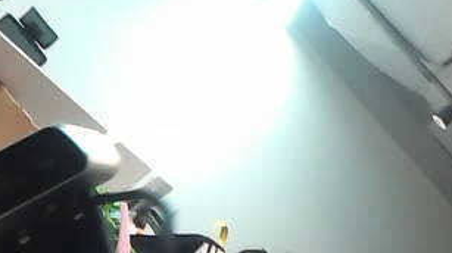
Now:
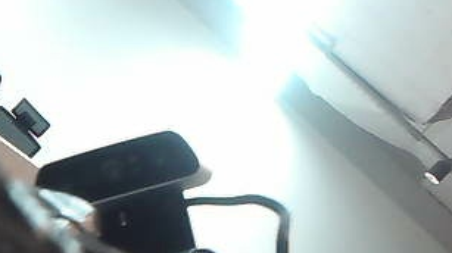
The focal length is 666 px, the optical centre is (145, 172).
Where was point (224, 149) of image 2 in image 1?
[232, 76]
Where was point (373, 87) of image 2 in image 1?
[391, 23]
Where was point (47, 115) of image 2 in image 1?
[55, 26]
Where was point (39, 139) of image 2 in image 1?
[45, 50]
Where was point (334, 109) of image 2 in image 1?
[348, 43]
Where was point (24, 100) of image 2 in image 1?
[33, 9]
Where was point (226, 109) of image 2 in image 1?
[238, 35]
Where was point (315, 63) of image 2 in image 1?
out of view
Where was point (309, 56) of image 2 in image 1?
out of view
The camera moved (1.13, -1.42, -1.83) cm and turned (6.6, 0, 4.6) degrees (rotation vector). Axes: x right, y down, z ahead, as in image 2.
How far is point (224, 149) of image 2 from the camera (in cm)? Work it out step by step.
Same point in image 1: (232, 76)
Lens distortion: small
With the camera's turn undone = (232, 76) rotated by (-6.6, 0, -4.6) degrees = (226, 147)
Disparity in x = 226 - 224 = 2 px, too small to triangulate
Depth by eye ≈ 477.2 cm
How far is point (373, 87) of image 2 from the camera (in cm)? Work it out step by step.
Same point in image 1: (391, 23)
Lens distortion: small
With the camera's turn undone = (391, 23) rotated by (-6.6, 0, -4.6) degrees = (377, 83)
Disparity in x = 377 - 373 = 4 px, too small to triangulate
Depth by eye ≈ 406.2 cm
